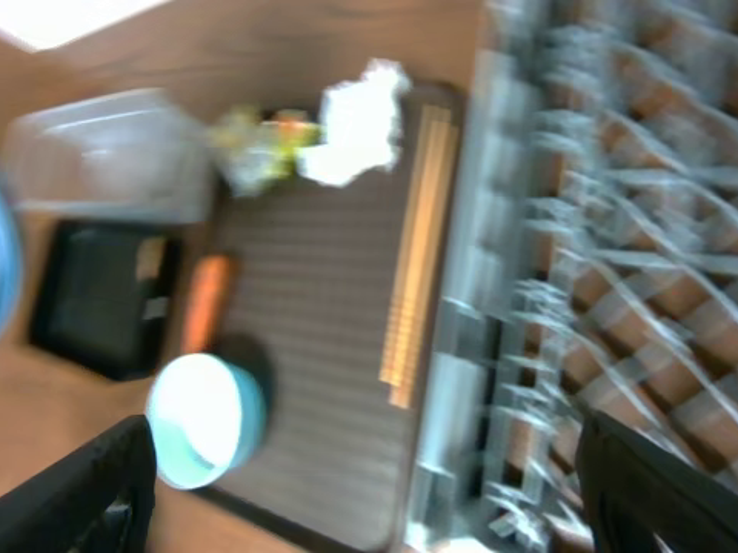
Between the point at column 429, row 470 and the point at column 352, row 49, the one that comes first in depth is the point at column 429, row 470.
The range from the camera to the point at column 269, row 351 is 486 millimetres.
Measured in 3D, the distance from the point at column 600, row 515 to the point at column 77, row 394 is 729 millimetres.
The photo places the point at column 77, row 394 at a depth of 654 millimetres.
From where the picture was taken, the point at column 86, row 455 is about 80 millimetres away.
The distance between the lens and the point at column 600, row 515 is 67 millimetres.
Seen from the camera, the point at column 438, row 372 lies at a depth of 289 millimetres.
